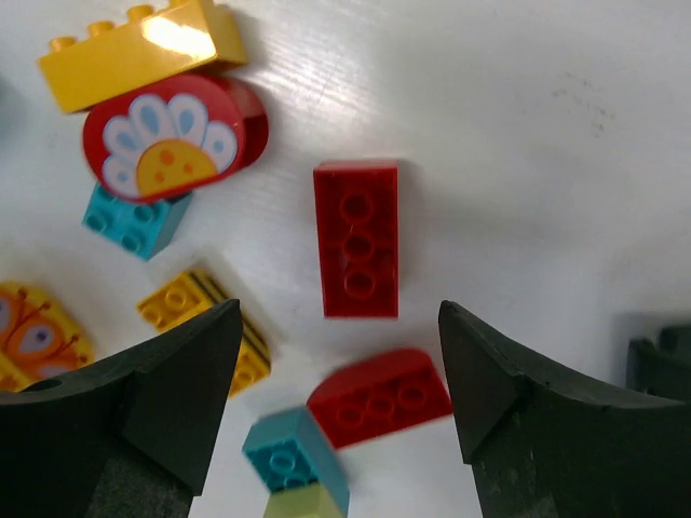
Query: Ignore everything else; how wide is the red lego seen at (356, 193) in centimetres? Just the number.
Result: 3.1
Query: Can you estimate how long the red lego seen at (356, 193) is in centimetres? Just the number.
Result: 6.4
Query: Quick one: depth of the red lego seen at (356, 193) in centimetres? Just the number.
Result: 16.0
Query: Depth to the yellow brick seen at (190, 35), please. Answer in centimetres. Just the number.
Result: 13.7
